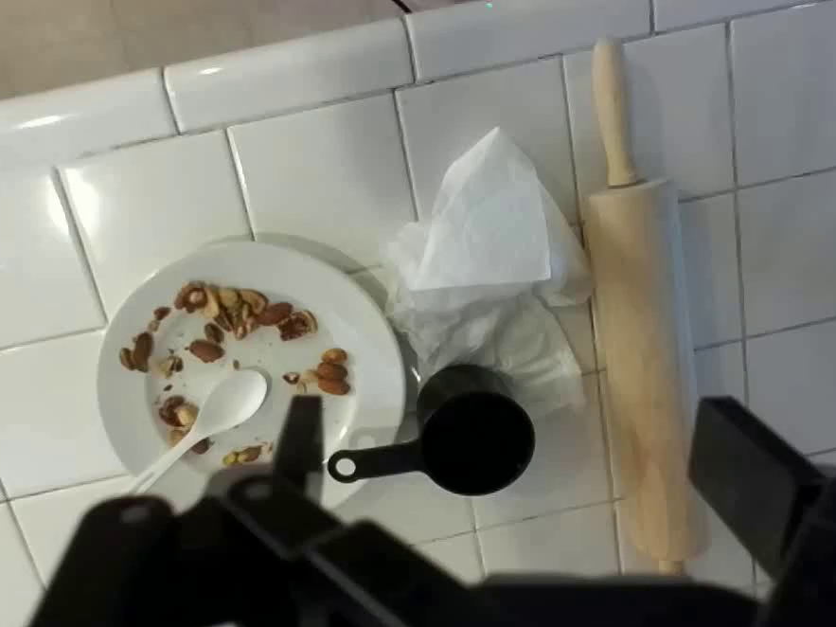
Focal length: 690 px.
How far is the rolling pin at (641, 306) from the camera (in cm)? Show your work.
Physical span ≈ 5.7 cm
Opposite edges: (594, 312), (683, 302)
Span in pixels = √((683 − 594)² + (312 − 302)²) = 90 px
Depth = focal length × physical span ÷ span in pixels = 690 × 5.7 ÷ 90 = 43.7 cm
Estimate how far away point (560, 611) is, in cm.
9.1
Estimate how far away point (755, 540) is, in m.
0.14
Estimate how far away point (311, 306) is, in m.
0.47
